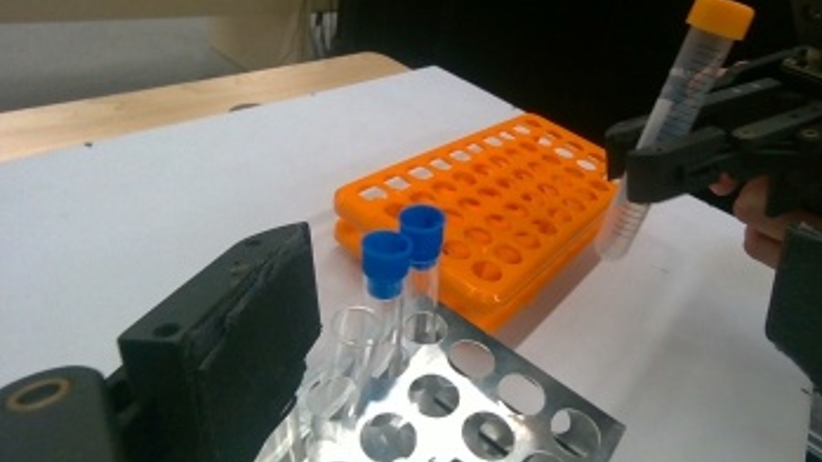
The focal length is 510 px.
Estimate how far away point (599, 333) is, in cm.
33.7
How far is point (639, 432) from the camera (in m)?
0.28
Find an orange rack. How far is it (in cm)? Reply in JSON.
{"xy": [519, 187], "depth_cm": 36.4}
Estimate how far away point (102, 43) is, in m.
1.84
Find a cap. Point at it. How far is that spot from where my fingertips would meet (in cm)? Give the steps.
Where the fingertips would meet: pixel (536, 267), depth ~ 11.2 cm
Cap: pixel (387, 246), depth ~ 16.8 cm
Ahead = object depth - fingertip depth = 16.8 - 11.2 = 5.6 cm
Right of the fingertips ~ -4.3 cm
Down from the fingertips ~ -0.3 cm
Straight-line distance = sqrt(ahead**2 + right**2 + down**2) = sqrt(5.6**2 + (-4.3)**2 + (-0.3)**2) = 7.1 cm
